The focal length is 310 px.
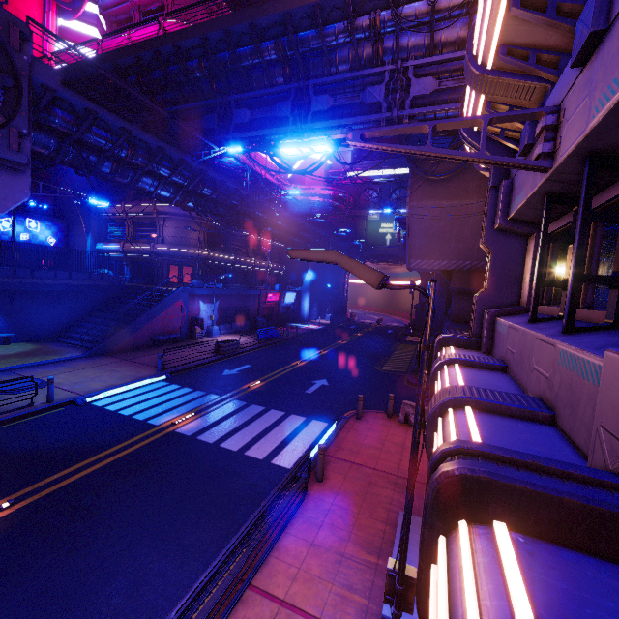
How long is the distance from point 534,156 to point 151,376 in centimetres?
1849

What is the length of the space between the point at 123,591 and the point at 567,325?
8199 millimetres

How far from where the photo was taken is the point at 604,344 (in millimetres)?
2197

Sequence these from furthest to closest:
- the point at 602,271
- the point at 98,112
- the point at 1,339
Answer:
the point at 1,339
the point at 98,112
the point at 602,271

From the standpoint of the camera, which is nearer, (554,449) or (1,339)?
(554,449)

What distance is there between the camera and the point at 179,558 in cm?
645

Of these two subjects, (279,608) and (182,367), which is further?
(182,367)

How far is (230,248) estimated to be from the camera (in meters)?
41.7

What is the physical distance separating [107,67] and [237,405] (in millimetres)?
22631

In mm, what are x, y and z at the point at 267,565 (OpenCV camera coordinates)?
(-848, 5156, 6238)

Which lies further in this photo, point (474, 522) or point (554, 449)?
point (554, 449)

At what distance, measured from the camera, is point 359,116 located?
604 inches

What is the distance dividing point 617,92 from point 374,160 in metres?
57.5

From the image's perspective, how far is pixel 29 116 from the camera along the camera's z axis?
975cm

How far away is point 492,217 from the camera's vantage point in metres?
5.68

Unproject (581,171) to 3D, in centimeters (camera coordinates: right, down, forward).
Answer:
(268, -136, 305)

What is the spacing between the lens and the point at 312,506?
315 inches

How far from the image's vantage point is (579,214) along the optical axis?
2.79 meters

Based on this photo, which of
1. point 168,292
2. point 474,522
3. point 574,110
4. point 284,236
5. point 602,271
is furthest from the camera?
point 284,236

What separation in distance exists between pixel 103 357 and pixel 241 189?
14572mm

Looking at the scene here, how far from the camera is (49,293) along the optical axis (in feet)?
76.0

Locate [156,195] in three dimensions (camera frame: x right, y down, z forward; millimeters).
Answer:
(-9303, -6896, 18781)

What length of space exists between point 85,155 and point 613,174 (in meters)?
18.5
